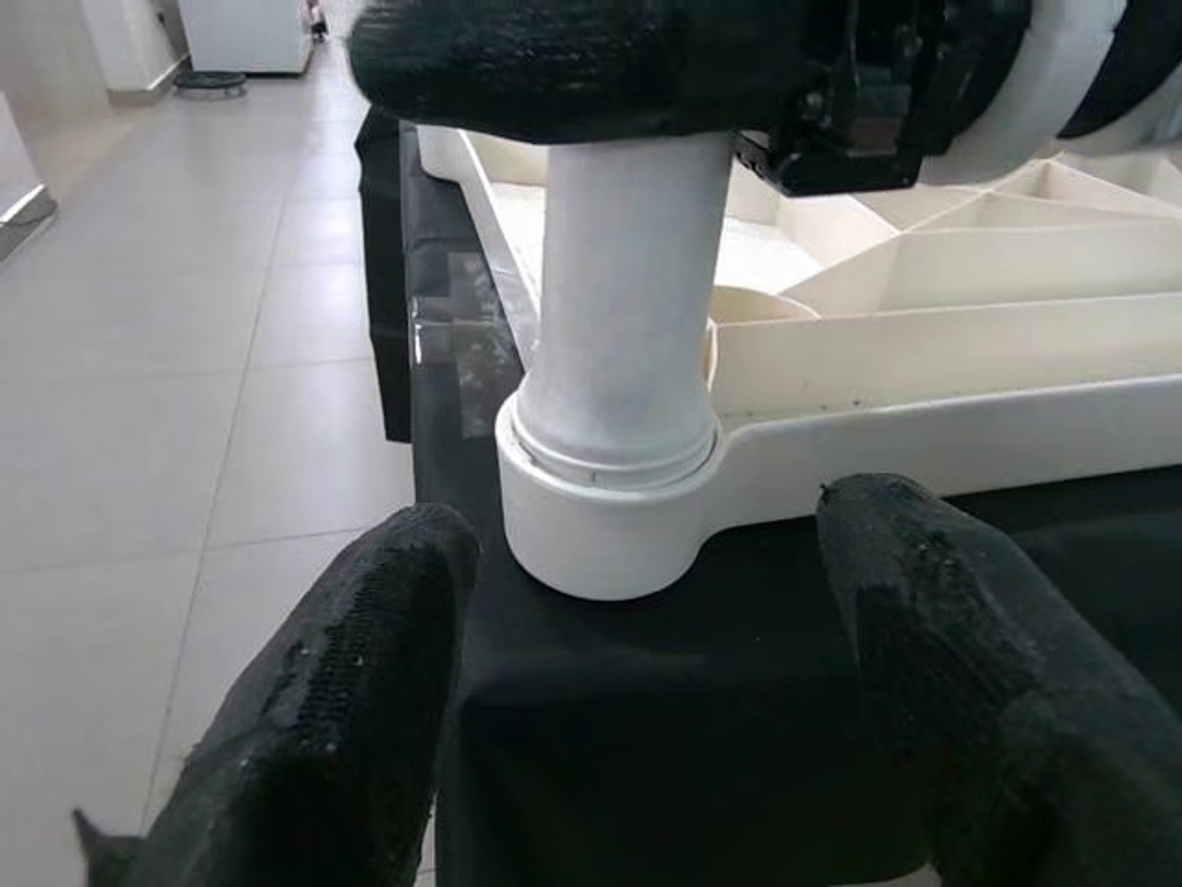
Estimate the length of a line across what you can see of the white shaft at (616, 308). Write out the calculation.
True span ≈ 3.5 cm
Endpoints: (542, 304), (706, 313)
Span in the image = sqrt((706 - 542)^2 + (313 - 304)^2) = 164 px
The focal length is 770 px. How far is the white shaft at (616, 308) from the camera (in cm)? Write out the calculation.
Depth = focal length * true span / span in the image = 770 * 3.5 / 164 = 16.4 cm
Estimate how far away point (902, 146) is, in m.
0.12
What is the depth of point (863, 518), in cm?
8.6
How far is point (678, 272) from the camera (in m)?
0.15
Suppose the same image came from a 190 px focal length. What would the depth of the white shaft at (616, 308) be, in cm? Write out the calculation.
Depth = focal length * true span / span in the image = 190 * 3.5 / 164 = 4.1 cm
